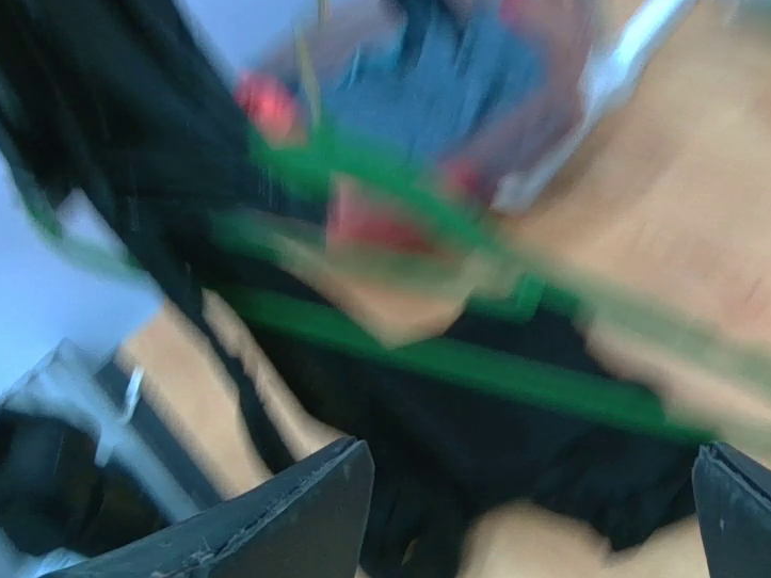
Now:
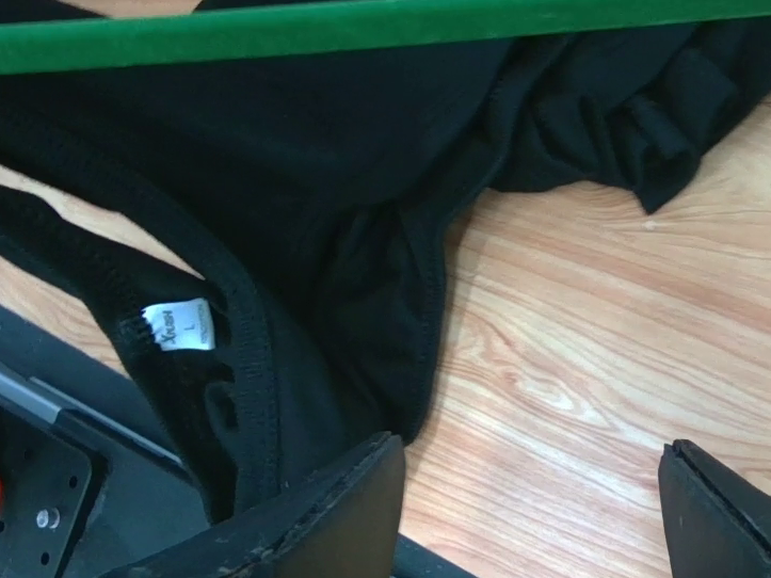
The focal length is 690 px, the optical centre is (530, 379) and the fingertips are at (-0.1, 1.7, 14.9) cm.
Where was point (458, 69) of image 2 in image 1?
[551, 431]
